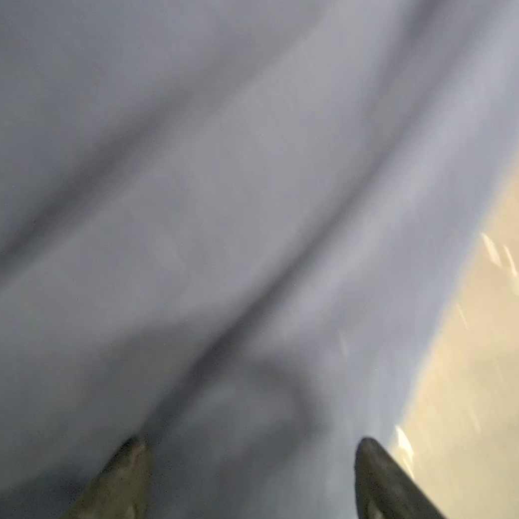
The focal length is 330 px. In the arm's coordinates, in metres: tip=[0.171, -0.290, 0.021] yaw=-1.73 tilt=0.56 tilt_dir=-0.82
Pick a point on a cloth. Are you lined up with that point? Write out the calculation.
Cloth: at (121, 210)
Where the gripper would land: (227, 442)
Error right in the picture ≈ -0.031 m
Error up in the picture ≈ 0.067 m
Picture right, in the arm's axes = (cos(yaw), sin(yaw)) = (cos(-1.73), sin(-1.73)) = (-0.159, -0.987)
Picture up, in the arm's axes = (-sin(yaw), cos(yaw)) = (0.987, -0.159)
Move = error right × picture right + error up × picture up = -0.031 × (-0.159, -0.987) + 0.067 × (0.987, -0.159) = (0.071, 0.020) m
Goal = tip + move = (0.171, -0.290) + (0.071, 0.020) = (0.242, -0.270) m
Length of the move = √(0.071² + 0.020²) = 0.074 m
Lined up (within 0.02 m)? 0.074 ≥ 0.02, so no
